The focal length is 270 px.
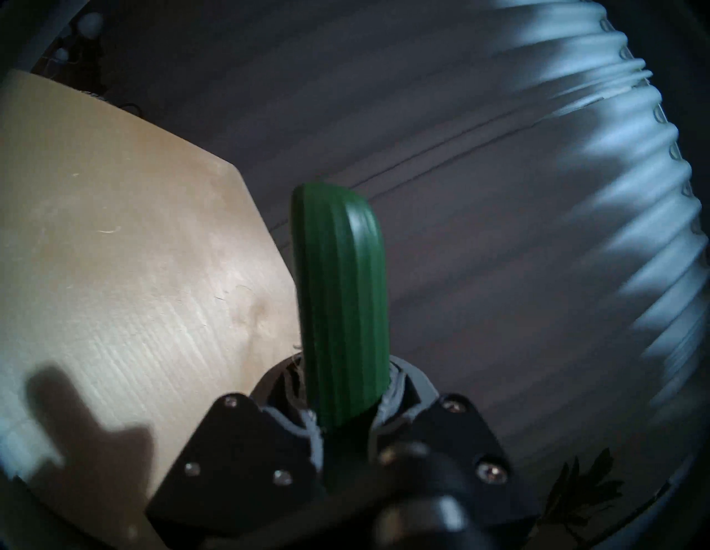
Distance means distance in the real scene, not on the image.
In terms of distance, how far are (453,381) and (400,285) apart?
19.49 inches

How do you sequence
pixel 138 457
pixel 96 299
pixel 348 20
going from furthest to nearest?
pixel 348 20
pixel 96 299
pixel 138 457

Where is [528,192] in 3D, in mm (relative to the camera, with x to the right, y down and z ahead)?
(750, -342, 1059)

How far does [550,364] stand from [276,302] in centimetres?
129.4

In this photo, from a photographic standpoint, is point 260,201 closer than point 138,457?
No

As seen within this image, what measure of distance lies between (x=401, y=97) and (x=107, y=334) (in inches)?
47.77

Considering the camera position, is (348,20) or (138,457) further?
(348,20)

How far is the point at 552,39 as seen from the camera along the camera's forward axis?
947mm

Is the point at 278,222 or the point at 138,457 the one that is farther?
the point at 278,222

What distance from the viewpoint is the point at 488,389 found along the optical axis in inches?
44.75

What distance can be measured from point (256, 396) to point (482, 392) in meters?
1.321

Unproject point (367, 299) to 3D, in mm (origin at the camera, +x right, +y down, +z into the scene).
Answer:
(5, 8, 81)

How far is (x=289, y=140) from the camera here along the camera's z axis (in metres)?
1.071

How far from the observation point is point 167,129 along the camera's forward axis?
42.64 inches

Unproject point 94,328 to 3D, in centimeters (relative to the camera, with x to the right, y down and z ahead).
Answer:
(-15.1, 3.3, 13.4)

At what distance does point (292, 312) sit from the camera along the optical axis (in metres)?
0.437

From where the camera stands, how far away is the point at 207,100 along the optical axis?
3.493 ft

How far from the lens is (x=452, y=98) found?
101.6 centimetres

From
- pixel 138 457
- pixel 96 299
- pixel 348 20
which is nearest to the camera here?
pixel 138 457

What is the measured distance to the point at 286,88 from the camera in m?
1.045

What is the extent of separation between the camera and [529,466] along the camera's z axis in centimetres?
115.1

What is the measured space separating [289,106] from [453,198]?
30.51 inches

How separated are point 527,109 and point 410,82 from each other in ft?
1.688
